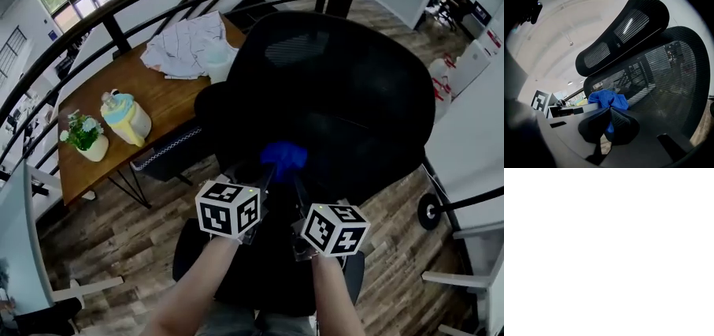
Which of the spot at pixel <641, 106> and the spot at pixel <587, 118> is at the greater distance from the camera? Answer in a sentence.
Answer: I'd go with the spot at pixel <641, 106>.
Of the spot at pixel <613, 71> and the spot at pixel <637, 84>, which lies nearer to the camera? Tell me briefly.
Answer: The spot at pixel <637, 84>.
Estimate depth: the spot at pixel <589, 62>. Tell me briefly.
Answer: About 18.9 centimetres.
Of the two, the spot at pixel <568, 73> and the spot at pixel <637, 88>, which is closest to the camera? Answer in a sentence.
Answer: That's the spot at pixel <637, 88>.
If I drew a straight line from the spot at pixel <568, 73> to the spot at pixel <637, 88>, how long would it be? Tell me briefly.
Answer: Just about 585.4 centimetres.
